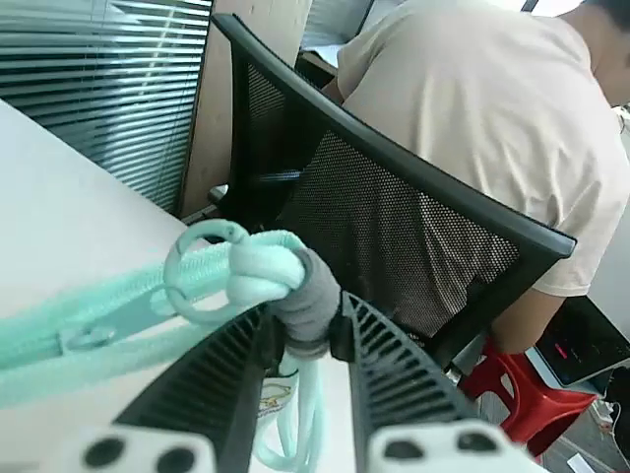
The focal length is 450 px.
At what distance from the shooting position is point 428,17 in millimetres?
601

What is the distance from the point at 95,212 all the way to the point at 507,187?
479 mm

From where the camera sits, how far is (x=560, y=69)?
0.567m

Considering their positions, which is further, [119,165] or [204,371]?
[119,165]

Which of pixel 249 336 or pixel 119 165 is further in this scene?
pixel 119 165

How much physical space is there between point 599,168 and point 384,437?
23.08 inches

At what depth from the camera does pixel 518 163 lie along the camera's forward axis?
55.3 centimetres

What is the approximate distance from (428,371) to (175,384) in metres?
0.056

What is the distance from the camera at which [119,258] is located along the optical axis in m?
0.429

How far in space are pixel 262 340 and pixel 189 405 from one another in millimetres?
28

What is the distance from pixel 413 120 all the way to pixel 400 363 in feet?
1.738

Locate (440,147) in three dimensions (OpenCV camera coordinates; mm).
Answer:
(171, -108, 584)

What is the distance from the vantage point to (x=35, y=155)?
1.649 feet

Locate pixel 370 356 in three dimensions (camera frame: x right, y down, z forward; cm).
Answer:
(1.4, 3.0, 10.5)

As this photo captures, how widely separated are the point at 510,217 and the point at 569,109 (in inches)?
8.04

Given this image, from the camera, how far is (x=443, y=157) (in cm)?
58.3

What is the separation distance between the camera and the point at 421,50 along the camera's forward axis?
0.592 meters

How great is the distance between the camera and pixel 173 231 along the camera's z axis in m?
0.488

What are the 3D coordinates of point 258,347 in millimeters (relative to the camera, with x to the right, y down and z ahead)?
(-13, 30, 113)

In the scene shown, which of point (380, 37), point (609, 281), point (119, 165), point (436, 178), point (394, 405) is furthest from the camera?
point (609, 281)

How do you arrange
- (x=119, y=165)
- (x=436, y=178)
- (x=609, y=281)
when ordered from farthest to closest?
(x=609, y=281), (x=119, y=165), (x=436, y=178)

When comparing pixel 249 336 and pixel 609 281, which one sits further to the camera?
pixel 609 281

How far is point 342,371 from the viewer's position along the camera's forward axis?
1.380ft
